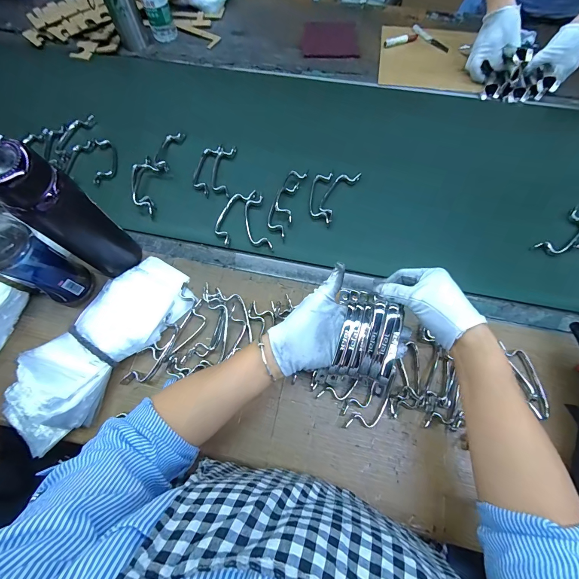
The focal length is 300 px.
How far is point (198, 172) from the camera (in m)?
0.599
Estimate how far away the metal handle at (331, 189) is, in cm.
57.9
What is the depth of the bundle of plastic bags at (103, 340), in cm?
45.9
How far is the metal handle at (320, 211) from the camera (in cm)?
57.6
